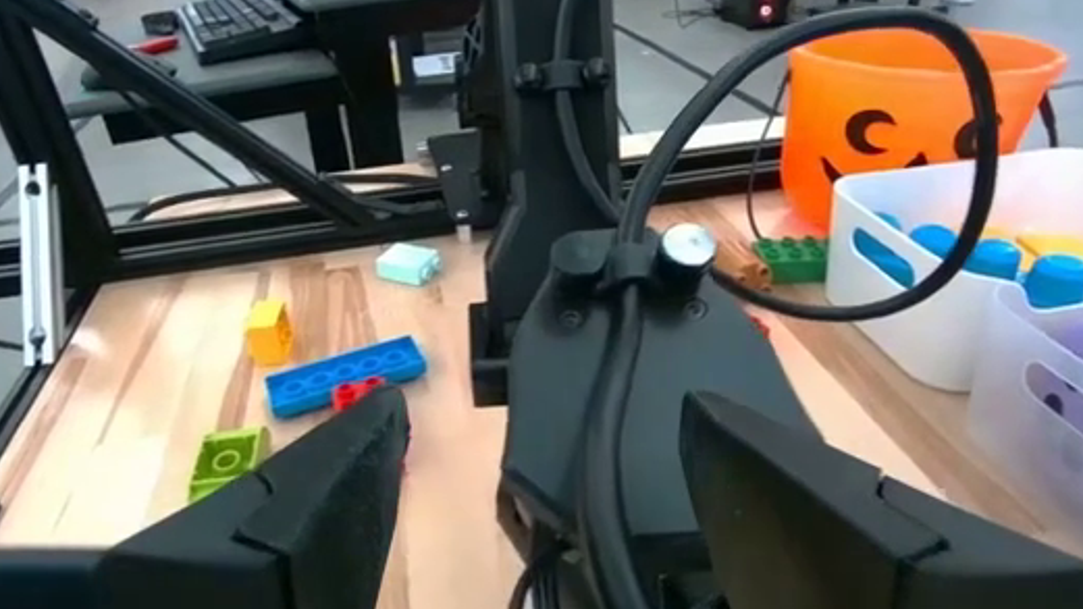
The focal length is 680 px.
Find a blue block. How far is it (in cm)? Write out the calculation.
Location: (302, 387)
Edge pixels: (268, 400), (421, 354)
Apparent span = sqrt((421 - 268)^2 + (400 - 354)^2) = 160 px
Actual span ≈ 9.8 cm
Distance from the camera = focal length * actual span / apparent span = 680 * 9.8 / 160 = 41.7 cm
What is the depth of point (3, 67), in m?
0.46
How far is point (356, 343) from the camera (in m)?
0.47
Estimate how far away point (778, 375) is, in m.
0.14
